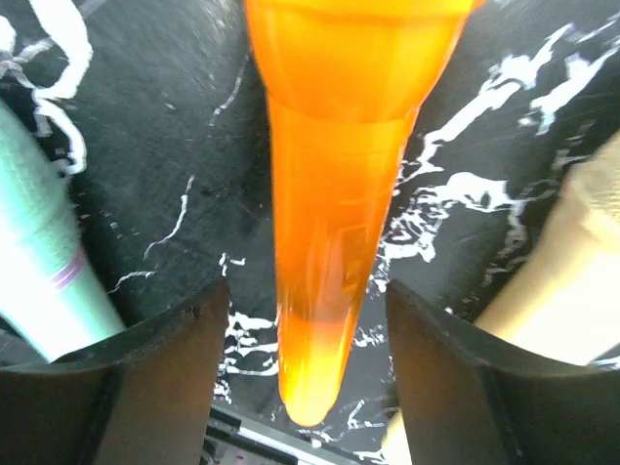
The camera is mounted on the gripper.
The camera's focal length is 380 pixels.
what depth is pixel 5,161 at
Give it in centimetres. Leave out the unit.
11.2
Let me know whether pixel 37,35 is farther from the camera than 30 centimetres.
No.
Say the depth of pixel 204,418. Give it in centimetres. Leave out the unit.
11.8
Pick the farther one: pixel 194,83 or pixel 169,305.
pixel 169,305
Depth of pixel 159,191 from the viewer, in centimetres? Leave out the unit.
14.7
